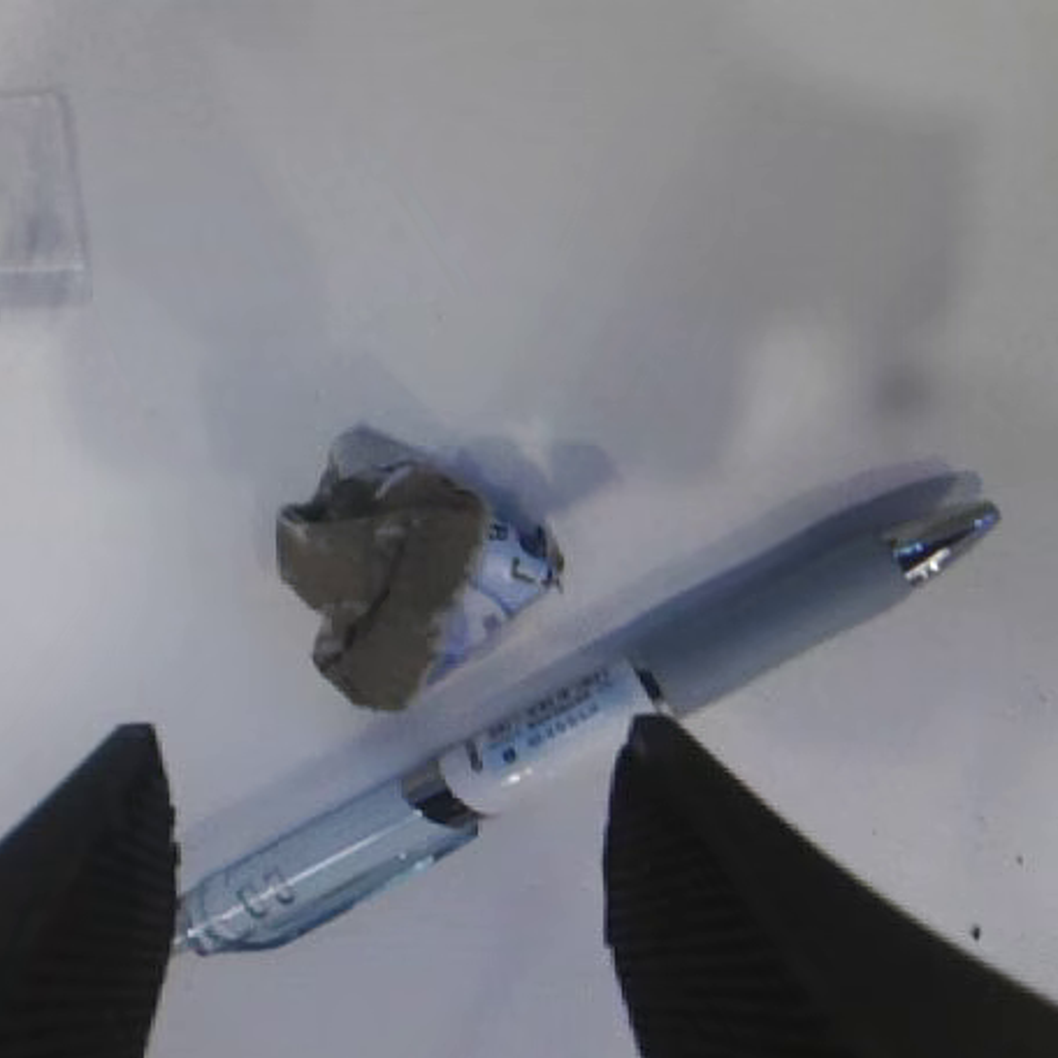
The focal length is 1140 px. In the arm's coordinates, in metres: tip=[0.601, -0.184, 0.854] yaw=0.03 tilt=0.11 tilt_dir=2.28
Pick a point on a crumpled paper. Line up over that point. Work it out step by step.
Crumpled paper: pixel (395, 578)
Going straight down, the gripper lands at: (396, 615)
Offset right in the picture ~ 0.000 m
Offset up in the picture ~ 0.005 m
Picture right, in the arm's axes = (cos(yaw), sin(yaw)) = (cos(0.03), sin(0.03)) = (1.000, 0.030)
Picture up, in the arm's axes = (-sin(yaw), cos(yaw)) = (-0.030, 1.000)
Move = offset right * picture right + offset up * picture up = 0.000 * (1.000, 0.030) + 0.005 * (-0.030, 1.000) = (0.000, 0.005) m
New position = tip + move = (0.601, -0.184) + (0.000, 0.005) = (0.601, -0.179) m
Distance to move = sqrt(0.000**2 + 0.005**2) = 0.005 m
Lined up before moving (within 0.02 m)? 0.005 < 0.02, so yes
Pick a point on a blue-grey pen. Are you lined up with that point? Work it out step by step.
Blue-grey pen: pixel (578, 713)
Going straight down, the gripper lands at: (396, 615)
Offset right in the picture ~ 0.027 m
Offset up in the picture ~ -0.021 m
Picture right, in the arm's axes = (cos(yaw), sin(yaw)) = (cos(0.03), sin(0.03)) = (1.000, 0.030)
Picture up, in the arm's axes = (-sin(yaw), cos(yaw)) = (-0.030, 1.000)
Move = offset right * picture right + offset up * picture up = 0.027 * (1.000, 0.030) + (-0.021) * (-0.030, 1.000) = (0.028, -0.020) m
New position = tip + move = (0.601, -0.184) + (0.028, -0.020) = (0.629, -0.204) m
Distance to move = sqrt(0.028**2 + (-0.020)**2) = 0.034 m
Lined up (within 0.02 m)? 0.034 >= 0.02, so no
